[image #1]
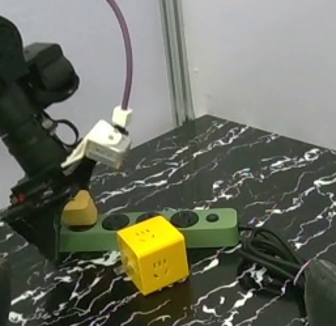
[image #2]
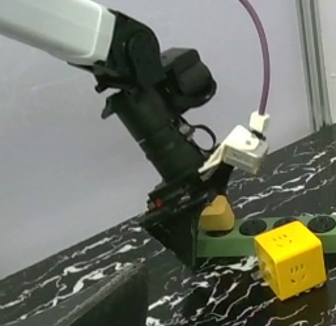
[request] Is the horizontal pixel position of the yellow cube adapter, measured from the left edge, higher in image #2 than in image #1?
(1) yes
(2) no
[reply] 1
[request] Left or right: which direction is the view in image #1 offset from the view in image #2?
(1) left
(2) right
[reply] 2
